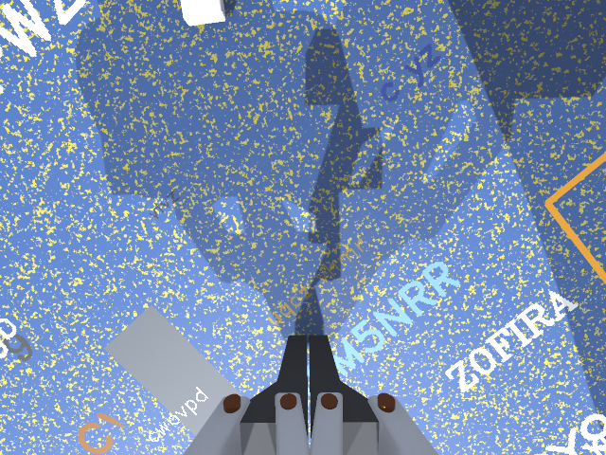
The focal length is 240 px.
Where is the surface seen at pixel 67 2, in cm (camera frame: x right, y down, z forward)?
(-8.5, -8.1, 8.9)

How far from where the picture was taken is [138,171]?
0.095 metres

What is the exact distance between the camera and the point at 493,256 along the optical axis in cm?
9.9

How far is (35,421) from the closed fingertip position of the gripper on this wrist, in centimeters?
12.6

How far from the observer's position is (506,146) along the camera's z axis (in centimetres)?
9.4

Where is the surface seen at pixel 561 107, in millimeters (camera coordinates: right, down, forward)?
(98, -45, 92)

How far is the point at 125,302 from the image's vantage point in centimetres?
10.2

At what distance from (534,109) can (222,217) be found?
4.98 inches

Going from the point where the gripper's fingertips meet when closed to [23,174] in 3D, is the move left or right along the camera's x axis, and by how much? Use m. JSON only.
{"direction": "left", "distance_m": 0.112}

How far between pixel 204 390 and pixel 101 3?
0.510 feet

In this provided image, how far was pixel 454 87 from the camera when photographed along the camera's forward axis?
9.1 cm

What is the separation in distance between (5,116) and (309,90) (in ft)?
0.381

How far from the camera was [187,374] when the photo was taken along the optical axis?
0.106 metres

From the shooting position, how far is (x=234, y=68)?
91 millimetres

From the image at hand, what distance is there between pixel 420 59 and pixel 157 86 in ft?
0.323

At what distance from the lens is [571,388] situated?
106 mm

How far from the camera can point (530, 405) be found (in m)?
0.107

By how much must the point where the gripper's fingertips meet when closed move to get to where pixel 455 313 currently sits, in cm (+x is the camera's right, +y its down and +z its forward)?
(6.2, -1.3, 0.2)

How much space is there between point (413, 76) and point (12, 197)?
0.162 metres

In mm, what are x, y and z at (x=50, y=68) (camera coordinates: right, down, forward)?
(-94, -59, 91)

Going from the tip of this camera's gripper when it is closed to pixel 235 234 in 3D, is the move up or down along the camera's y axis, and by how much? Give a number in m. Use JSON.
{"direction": "up", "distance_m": 0.046}

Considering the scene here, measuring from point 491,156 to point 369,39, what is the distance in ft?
0.210
